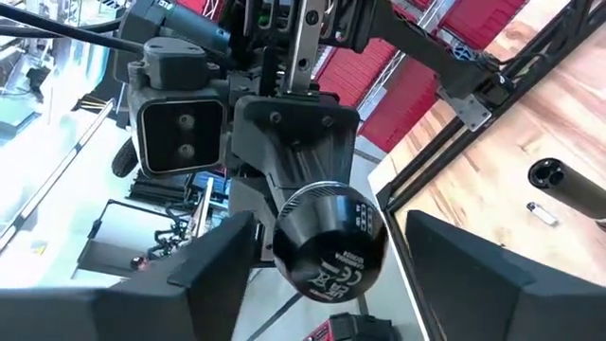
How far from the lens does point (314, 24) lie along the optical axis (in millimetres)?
177

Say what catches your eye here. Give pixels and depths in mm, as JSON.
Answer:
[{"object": "round black cap", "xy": [329, 243], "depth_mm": 104}]

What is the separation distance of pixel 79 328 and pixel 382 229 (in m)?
0.095

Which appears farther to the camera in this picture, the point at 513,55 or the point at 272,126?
the point at 513,55

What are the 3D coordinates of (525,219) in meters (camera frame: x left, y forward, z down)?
(-0.371, 0.511, 0.078)

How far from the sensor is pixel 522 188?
20.98 inches

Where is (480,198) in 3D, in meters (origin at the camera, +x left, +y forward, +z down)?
(-0.343, 0.597, 0.049)

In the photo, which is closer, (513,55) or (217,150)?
(217,150)

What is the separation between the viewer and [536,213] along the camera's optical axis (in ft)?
1.633

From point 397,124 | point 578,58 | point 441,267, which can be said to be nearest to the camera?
point 441,267

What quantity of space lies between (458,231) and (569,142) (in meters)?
0.558

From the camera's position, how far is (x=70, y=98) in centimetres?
374.4

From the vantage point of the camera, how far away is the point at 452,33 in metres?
0.957

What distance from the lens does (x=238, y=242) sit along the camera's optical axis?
0.280 feet

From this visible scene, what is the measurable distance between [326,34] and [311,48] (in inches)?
0.96

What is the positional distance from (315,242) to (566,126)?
1.928ft

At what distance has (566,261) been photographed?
44.3 cm

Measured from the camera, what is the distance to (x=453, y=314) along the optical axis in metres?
0.080
